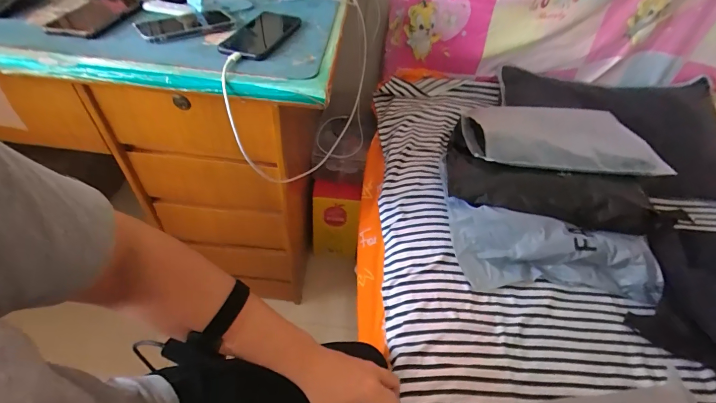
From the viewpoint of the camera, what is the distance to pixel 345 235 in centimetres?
107.7

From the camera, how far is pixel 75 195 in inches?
11.10

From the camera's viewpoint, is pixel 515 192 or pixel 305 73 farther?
pixel 515 192

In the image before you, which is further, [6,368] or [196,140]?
[196,140]

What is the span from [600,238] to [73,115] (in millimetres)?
979

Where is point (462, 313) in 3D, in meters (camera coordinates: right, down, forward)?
(0.187, 0.200, 0.631)

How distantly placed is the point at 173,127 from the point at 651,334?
3.077 ft

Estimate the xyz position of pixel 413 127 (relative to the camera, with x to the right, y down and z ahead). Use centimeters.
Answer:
(14.9, -19.9, 95.0)

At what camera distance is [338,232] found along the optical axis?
3.535ft

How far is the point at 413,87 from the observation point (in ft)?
3.408

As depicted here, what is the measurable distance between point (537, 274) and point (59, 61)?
34.18 inches

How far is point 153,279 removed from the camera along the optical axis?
1.152ft

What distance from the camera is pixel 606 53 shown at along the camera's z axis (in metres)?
0.990

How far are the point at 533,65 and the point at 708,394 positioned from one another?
84.4 centimetres

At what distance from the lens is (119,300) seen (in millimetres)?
341

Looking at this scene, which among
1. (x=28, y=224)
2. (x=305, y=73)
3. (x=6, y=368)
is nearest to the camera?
(x=6, y=368)

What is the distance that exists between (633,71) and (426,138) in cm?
66.9

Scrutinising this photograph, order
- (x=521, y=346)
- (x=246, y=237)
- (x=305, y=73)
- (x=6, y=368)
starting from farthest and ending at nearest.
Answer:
(x=246, y=237), (x=521, y=346), (x=305, y=73), (x=6, y=368)

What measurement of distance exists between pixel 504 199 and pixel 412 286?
262 mm

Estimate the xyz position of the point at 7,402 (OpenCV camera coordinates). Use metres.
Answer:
(-0.186, 0.107, 0.187)

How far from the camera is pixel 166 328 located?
1.205 feet

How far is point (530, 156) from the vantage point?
73.9 cm

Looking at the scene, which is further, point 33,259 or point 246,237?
point 246,237
